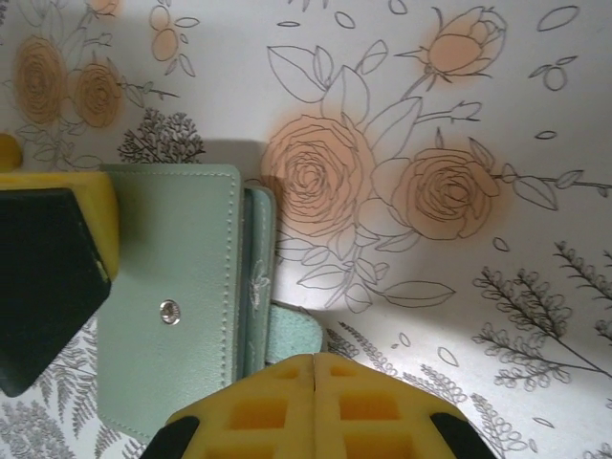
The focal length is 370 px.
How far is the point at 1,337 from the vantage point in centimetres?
9.4

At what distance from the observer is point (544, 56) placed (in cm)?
9.1

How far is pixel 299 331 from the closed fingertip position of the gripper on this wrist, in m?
0.037

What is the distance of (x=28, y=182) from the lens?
0.102 m

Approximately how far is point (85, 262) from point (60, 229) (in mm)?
13

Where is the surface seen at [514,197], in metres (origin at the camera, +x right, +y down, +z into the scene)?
(0.054, -0.008, 0.098)

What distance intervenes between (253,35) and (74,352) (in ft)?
0.581

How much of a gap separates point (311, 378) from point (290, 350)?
5.6cm

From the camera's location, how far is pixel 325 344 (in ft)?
0.413

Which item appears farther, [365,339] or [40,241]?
[365,339]

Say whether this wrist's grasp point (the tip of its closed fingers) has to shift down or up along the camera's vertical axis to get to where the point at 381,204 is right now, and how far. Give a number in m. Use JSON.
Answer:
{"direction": "up", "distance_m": 0.043}

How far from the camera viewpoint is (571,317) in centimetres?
9.6

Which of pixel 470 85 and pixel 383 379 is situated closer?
pixel 383 379

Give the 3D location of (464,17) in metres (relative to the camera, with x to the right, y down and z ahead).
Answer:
(0.041, -0.056, 0.097)

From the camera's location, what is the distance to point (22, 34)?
173mm

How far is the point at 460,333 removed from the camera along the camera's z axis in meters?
0.108

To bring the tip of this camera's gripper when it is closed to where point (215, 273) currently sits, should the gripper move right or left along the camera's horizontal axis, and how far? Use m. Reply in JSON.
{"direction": "left", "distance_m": 0.031}

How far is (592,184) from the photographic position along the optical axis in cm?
9.0

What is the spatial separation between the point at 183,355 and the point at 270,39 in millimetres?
111

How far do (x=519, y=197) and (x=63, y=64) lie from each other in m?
0.189

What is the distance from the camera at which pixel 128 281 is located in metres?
0.139

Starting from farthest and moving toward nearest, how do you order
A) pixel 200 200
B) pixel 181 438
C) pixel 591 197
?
pixel 200 200
pixel 591 197
pixel 181 438

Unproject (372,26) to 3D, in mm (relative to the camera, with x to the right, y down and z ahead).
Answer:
(18, -59, 107)

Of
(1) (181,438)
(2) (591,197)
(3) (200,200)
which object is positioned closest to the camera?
(1) (181,438)

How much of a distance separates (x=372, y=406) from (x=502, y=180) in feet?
0.220

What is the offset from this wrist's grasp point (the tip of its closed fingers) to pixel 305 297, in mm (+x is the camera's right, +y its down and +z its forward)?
(-2, -12, 35)
